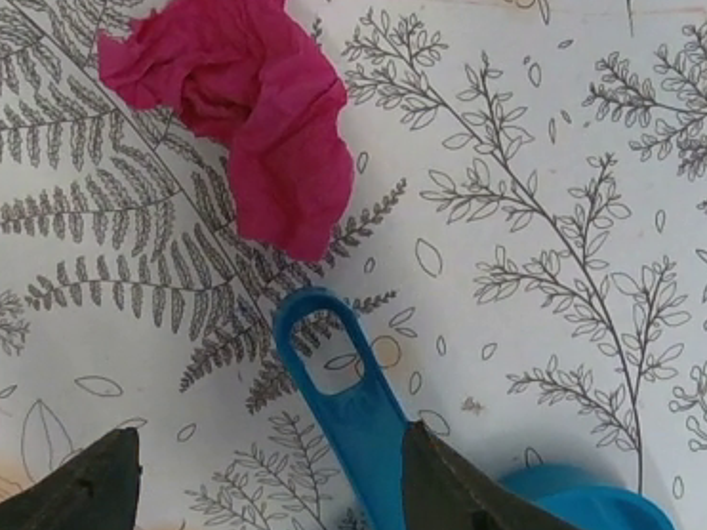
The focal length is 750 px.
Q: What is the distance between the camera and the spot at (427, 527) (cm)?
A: 12.2 centimeters
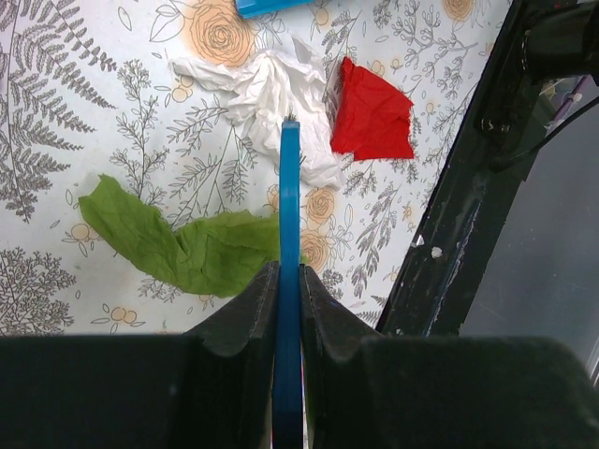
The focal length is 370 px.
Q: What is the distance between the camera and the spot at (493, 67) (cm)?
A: 35.7 centimeters
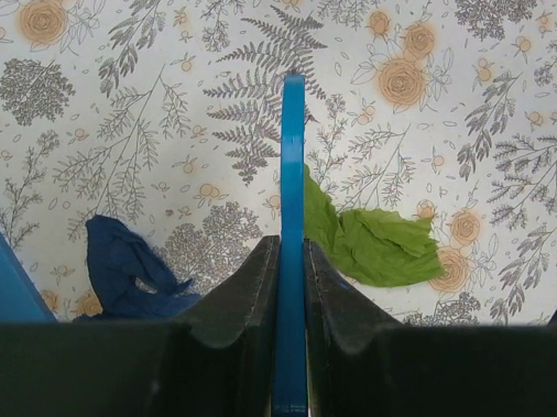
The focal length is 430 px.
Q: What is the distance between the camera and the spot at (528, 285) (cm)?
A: 38.3 centimeters
